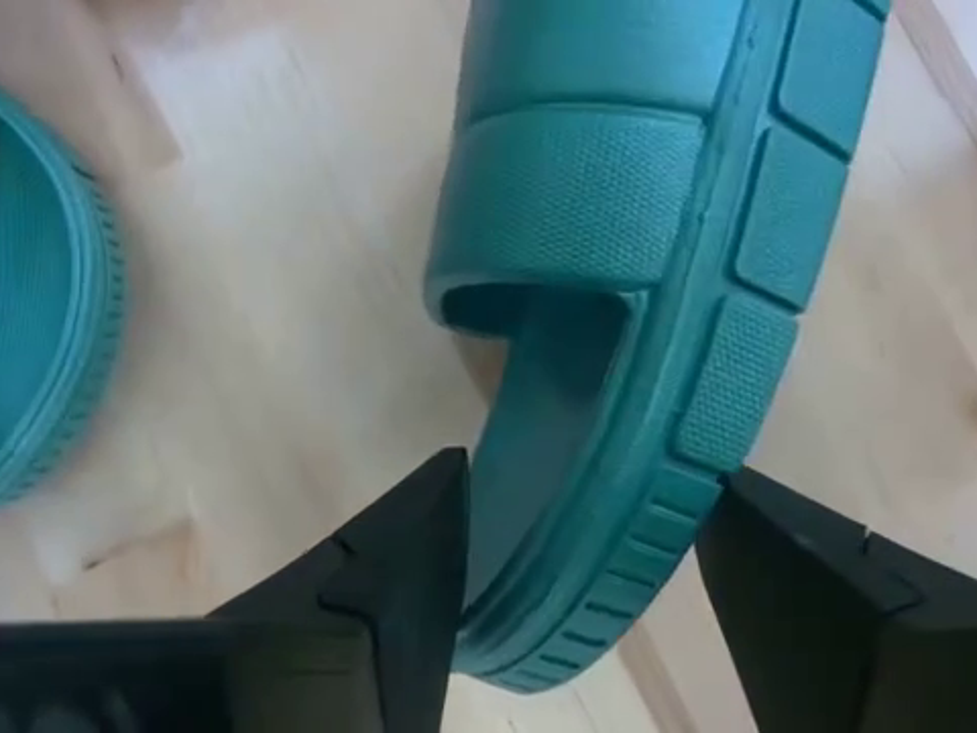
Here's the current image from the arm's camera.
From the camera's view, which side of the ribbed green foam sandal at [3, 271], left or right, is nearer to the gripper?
right
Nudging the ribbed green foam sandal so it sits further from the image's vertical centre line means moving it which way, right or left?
left
